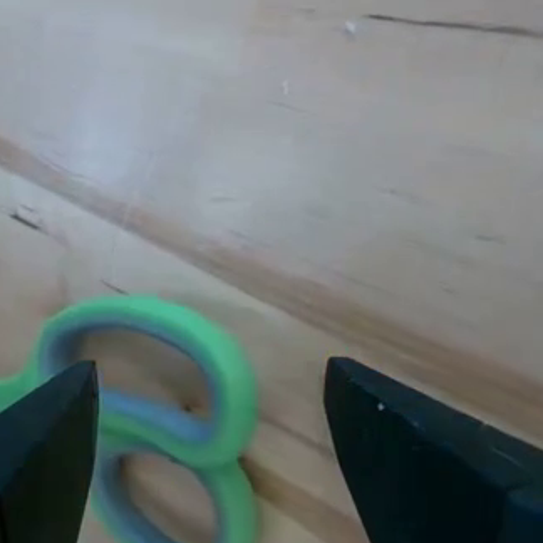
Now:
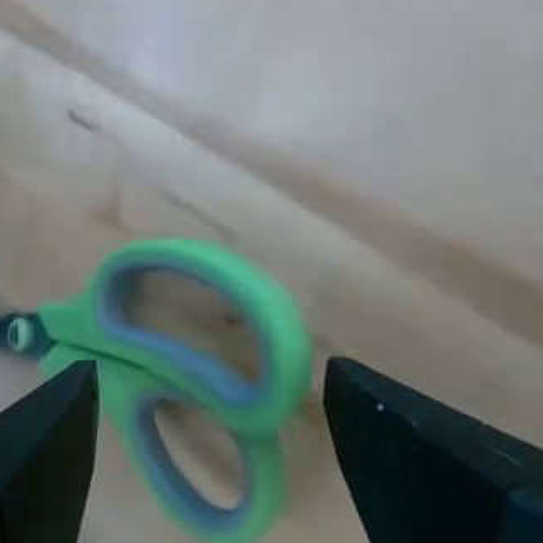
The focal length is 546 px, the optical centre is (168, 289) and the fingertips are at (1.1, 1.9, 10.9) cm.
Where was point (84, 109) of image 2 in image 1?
[28, 209]
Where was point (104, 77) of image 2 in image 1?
[46, 179]
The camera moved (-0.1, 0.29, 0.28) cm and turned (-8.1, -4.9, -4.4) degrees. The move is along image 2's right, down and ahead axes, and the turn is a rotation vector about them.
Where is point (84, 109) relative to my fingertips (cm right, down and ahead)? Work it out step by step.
In image 1: (28, 209)
Lens distortion: small
With the camera's turn undone = (28, 209) rotated by (8.1, 4.9, 4.4) degrees = (83, 121)
Shift in y = 121 - 109 = 12 px
Pixels from centre = 121 - 289 = -168 px
Depth = (focal length * move down - pixels from centre * move ahead) / shift = (546 * 0.29 - (-168) * 0.28) / 12 = (158.34 - (-47.04)) / 12 = 205.38 / 12 = 17.1 cm
Right of the camera = (x - centre x) * depth / focal length = (84 - 168) * 17.1 / 546 = -2.6 cm
Down from the camera = (y - centre y) * depth / focal length = (109 - 289) * 17.1 / 546 = -5.6 cm
From the fingertips = (right, down, depth) - fingertips = (-2.6, -5.6, 17.1) - (1.1, 1.9, 10.9) = (-3.7, -7.5, 6.2) cm
Between the fingers? no
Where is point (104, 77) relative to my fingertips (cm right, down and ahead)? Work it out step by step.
In image 1: (46, 179)
Lens distortion: small
With the camera's turn undone = (46, 179) rotated by (8.1, 4.9, 4.4) degrees = (102, 90)
Shift in y = 90 - 77 = 13 px
Pixels from centre = 90 - 289 = -199 px
Depth = (focal length * move down - pixels from centre * move ahead) / shift = (546 * 0.29 - (-199) * 0.28) / 13 = (158.34 - (-55.72)) / 13 = 214.06 / 13 = 16.5 cm
Right of the camera = (x - centre x) * depth / focal length = (104 - 168) * 16.5 / 546 = -1.9 cm
Down from the camera = (y - centre y) * depth / focal length = (77 - 289) * 16.5 / 546 = -6.4 cm
From the fingertips = (right, down, depth) - fingertips = (-1.9, -6.4, 16.5) - (1.1, 1.9, 10.9) = (-3.0, -8.3, 5.6) cm
Between the fingers? no
